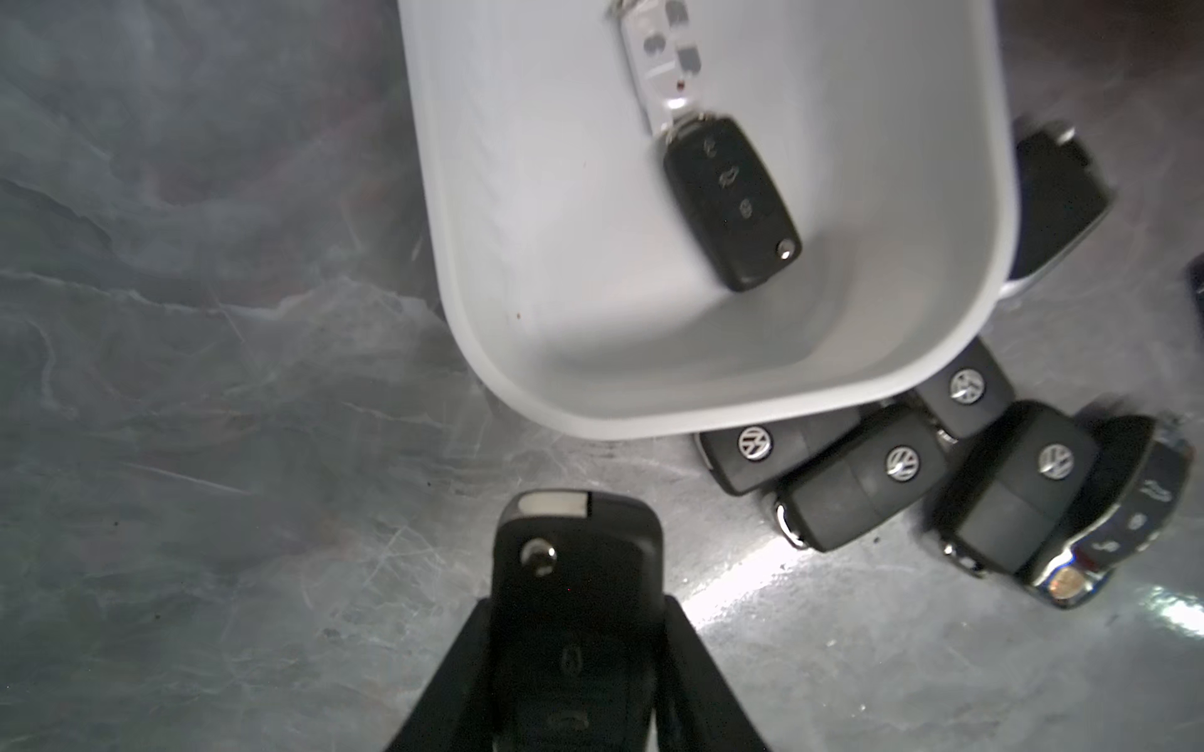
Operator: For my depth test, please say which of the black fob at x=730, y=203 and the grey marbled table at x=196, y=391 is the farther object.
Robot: grey marbled table
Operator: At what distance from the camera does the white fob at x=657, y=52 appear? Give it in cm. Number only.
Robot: 18.0
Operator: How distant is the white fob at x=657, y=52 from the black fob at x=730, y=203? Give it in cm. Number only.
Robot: 7.4
